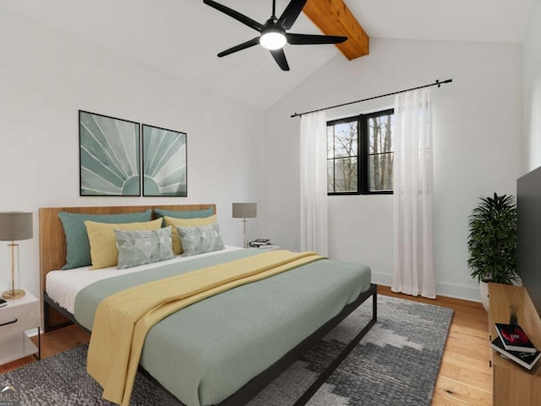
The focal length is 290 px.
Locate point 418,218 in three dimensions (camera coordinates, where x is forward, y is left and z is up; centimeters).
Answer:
(352, -177, -18)

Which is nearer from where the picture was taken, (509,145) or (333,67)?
(509,145)

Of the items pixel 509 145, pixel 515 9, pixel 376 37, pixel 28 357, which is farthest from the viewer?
pixel 376 37

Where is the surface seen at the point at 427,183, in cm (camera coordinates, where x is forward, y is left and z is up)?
(344, -183, 22)

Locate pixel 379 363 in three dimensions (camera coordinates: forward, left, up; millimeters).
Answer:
(2039, -759, -1117)

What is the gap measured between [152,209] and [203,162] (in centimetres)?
105

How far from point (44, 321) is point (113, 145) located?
1757 mm

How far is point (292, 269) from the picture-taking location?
2.41 metres

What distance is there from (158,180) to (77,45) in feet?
5.00

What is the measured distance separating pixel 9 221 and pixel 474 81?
451 cm

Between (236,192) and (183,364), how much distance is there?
3.48 m

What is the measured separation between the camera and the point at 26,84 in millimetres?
2434

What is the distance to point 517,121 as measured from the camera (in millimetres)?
3041

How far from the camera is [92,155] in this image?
9.42 ft

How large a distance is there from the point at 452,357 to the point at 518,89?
2724 millimetres

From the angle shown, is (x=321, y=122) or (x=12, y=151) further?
(x=321, y=122)

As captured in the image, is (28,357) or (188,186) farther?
(188,186)

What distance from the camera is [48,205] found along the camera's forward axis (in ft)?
8.49

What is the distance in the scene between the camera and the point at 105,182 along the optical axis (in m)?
2.98

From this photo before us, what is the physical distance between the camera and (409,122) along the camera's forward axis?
139 inches

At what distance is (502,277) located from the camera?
9.03 ft

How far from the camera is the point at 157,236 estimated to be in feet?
8.97

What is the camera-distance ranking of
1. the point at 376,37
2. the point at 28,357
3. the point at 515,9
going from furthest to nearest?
the point at 376,37
the point at 515,9
the point at 28,357
